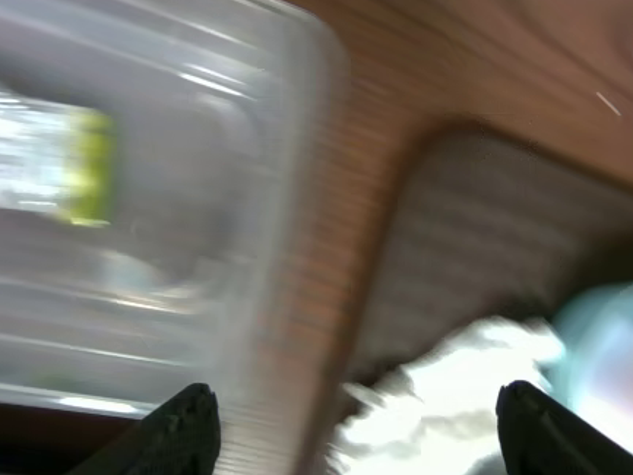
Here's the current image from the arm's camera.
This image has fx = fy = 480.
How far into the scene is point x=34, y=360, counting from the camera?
23.6 cm
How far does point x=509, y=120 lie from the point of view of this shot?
27.3 cm
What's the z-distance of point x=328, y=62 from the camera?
25.5 cm
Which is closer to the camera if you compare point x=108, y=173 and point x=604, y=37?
point x=108, y=173
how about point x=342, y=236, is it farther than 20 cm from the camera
yep
